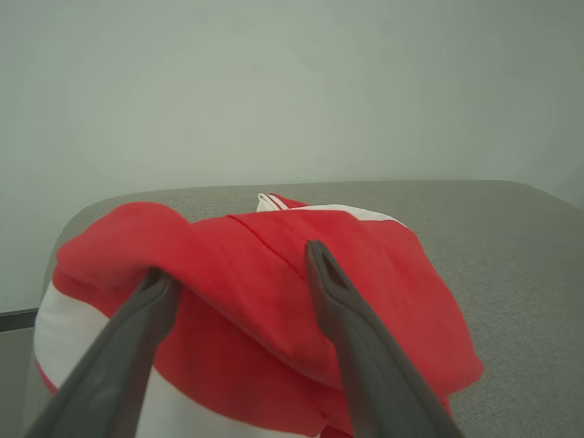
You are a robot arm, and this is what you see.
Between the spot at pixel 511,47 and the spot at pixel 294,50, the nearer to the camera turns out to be the spot at pixel 294,50.
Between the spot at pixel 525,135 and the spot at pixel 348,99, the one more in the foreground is the spot at pixel 348,99.
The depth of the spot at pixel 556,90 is 0.65 meters.
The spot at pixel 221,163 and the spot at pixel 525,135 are 0.67 meters apart.
